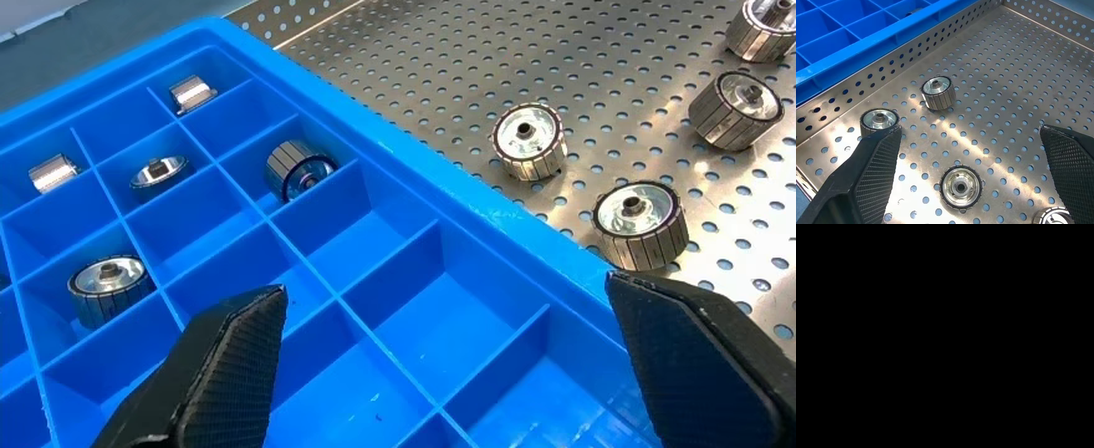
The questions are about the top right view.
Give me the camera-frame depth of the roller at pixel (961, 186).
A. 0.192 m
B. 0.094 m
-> A
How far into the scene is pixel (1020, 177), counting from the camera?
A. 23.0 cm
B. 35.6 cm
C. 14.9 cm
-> A
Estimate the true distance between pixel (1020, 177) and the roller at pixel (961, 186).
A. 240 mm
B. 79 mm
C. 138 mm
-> B
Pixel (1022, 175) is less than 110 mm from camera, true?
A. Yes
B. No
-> B
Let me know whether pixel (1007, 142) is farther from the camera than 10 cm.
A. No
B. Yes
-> B
